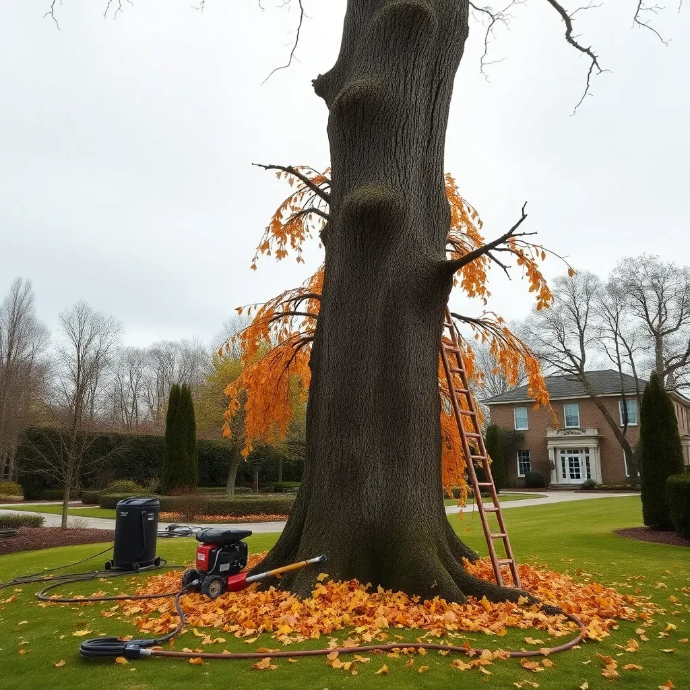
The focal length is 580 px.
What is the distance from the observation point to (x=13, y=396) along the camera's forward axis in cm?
2922

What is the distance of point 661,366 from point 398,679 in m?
35.0

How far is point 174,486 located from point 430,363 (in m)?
18.9

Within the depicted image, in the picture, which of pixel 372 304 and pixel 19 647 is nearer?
pixel 19 647

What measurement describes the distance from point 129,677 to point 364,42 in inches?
230

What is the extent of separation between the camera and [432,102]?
236 inches

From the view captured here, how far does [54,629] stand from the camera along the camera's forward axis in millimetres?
4445

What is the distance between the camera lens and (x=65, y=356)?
711 inches

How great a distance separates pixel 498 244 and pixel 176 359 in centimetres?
5062

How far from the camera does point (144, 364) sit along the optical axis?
170ft

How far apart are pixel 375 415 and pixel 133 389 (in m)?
48.7

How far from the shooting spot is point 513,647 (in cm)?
361

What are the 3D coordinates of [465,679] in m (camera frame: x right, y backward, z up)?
(0.63, -3.07, -1.76)

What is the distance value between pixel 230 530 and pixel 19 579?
3.38 meters

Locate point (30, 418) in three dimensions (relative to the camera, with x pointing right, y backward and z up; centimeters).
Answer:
(-1657, -3075, -389)

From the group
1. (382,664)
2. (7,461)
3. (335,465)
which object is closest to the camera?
(382,664)

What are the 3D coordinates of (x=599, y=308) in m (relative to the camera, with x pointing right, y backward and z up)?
(15.57, -35.69, 2.21)

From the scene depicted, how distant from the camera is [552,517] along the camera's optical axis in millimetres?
16266

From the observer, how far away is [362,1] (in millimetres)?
6328

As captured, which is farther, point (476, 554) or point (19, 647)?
point (476, 554)

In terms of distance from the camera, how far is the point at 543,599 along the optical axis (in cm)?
473

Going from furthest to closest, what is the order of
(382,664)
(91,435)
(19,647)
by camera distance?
1. (91,435)
2. (19,647)
3. (382,664)

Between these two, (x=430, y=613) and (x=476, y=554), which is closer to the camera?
(x=430, y=613)
